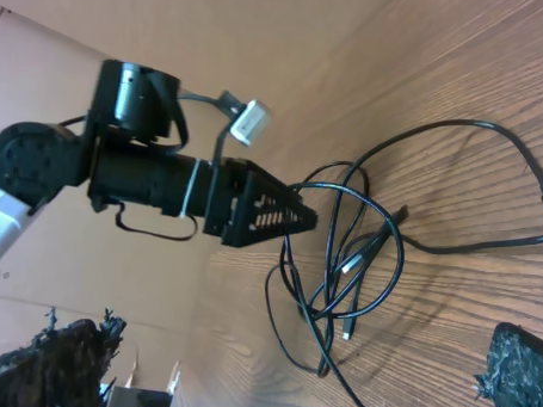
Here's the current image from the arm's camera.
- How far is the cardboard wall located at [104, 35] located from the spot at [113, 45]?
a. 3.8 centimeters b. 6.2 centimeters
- a.
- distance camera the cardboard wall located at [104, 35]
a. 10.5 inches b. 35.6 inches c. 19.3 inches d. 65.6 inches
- b.
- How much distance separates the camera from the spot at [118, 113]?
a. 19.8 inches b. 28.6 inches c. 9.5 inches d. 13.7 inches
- d.
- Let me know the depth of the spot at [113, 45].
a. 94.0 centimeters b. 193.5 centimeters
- a.
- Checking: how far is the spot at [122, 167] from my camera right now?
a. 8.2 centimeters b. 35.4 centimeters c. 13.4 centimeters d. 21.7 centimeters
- b.
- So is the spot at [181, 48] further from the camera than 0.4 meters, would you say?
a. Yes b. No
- a.
